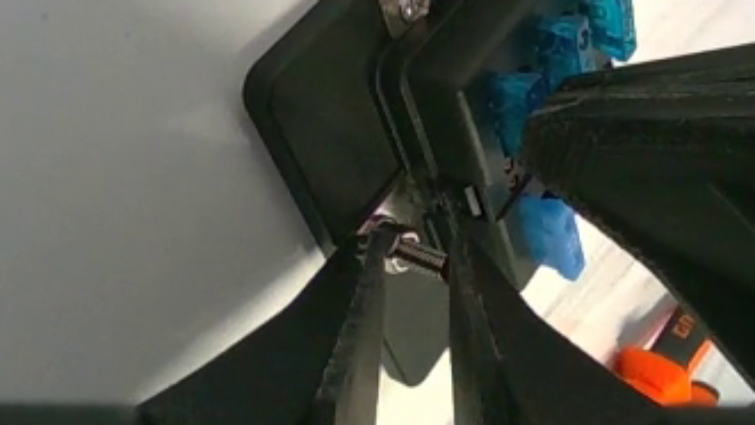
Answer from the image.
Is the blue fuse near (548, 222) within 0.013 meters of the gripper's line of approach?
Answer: No.
